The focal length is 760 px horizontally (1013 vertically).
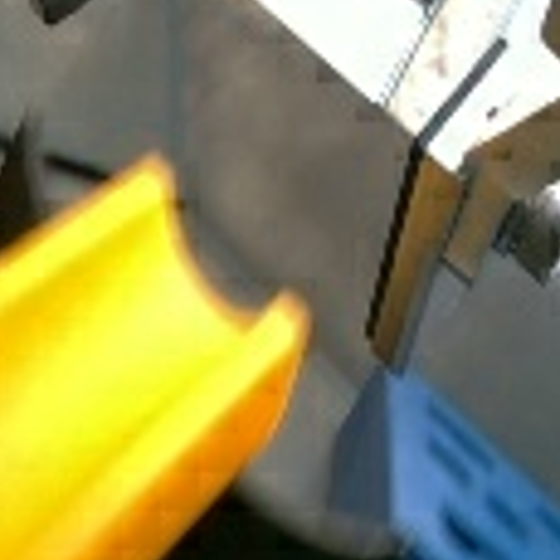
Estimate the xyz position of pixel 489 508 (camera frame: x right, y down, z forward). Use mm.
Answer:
(93, 77, 355)

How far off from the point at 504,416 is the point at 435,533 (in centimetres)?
30.8

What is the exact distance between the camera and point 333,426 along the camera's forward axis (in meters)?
0.489

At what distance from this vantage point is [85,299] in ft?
0.497

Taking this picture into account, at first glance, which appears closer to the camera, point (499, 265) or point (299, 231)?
point (499, 265)

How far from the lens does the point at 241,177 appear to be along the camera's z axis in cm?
63.3

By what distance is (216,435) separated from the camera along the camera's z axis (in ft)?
0.458

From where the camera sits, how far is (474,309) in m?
0.576

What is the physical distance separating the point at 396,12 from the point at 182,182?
2257 mm

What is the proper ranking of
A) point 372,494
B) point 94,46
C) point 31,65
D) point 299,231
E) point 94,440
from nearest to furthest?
point 94,440 → point 372,494 → point 31,65 → point 94,46 → point 299,231

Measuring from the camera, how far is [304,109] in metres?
0.632

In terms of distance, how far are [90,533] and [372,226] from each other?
1.640 feet

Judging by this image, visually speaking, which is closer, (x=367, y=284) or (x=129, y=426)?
(x=129, y=426)

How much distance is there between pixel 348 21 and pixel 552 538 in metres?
2.495

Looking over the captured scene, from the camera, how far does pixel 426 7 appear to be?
2730mm

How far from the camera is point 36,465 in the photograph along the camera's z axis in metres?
0.136

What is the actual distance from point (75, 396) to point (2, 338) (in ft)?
0.055

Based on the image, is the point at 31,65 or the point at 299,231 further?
the point at 299,231

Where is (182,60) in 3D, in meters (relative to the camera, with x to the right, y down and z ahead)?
(-0.086, -0.144, 0.660)

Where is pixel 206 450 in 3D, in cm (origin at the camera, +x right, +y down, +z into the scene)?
(-1.4, 2.3, 13.9)

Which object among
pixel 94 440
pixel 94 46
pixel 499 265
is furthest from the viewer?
pixel 499 265

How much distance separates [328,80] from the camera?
0.633 metres

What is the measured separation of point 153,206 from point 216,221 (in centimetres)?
46.9
